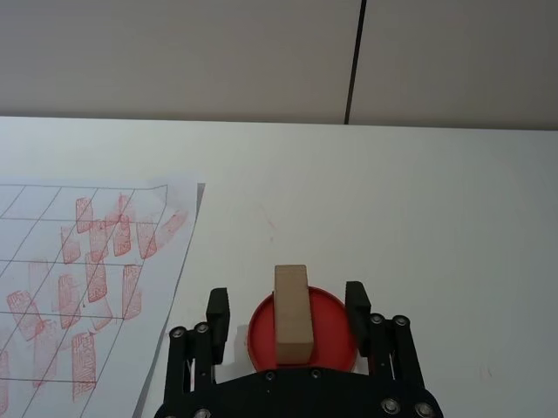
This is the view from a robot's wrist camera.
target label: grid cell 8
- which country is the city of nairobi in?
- nairobi is in kenya.
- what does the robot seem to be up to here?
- probably stamping red marks on paper
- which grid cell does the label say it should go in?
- grid cell 8
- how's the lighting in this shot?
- it's a bit dim and soft, but everything is still easy to make out.
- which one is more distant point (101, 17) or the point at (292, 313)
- point (101, 17)
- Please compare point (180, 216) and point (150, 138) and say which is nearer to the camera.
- point (180, 216)
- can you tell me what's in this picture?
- a black two-fingered gripper is over a white table, with a tan block on a round red object between its fingers and a sheet of gridded paper with red marks off to the left.
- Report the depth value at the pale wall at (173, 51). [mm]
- approximately 314 mm
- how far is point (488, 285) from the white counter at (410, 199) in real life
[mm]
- approximately 86 mm
